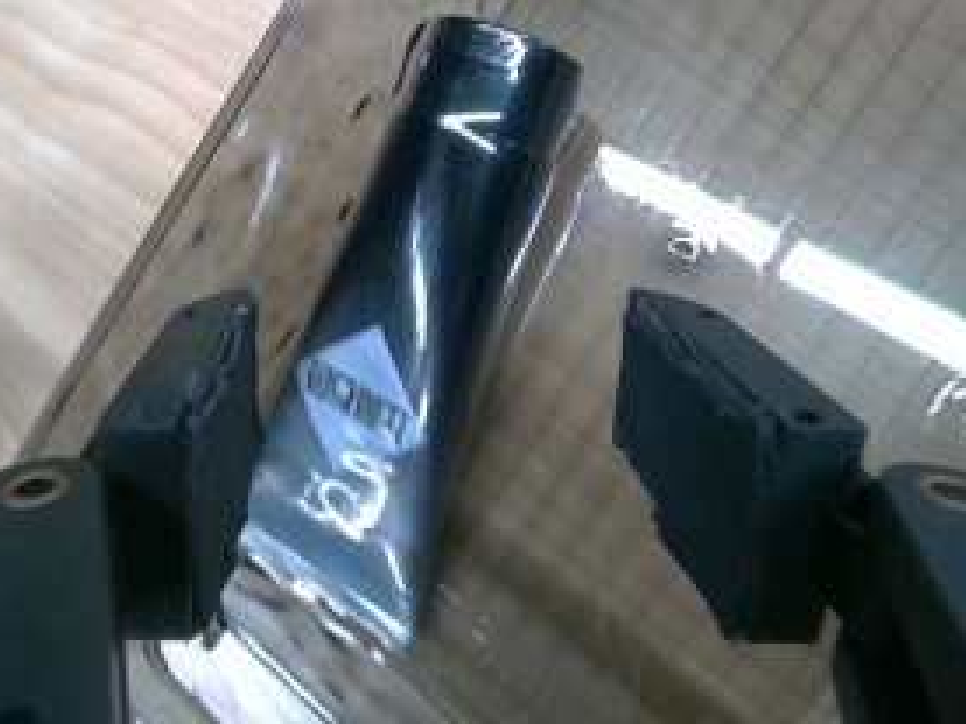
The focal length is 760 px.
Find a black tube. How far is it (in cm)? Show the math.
Position in the image: (372, 417)
Edges: (322, 592), (494, 26)
Span in the image = sqrt((494 - 322)^2 + (592 - 26)^2) = 592 px
True span ≈ 13.9 cm
Distance from the camera = focal length * true span / span in the image = 760 * 13.9 / 592 = 17.8 cm
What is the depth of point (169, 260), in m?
0.15
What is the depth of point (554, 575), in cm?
18.2
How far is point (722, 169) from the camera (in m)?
0.18
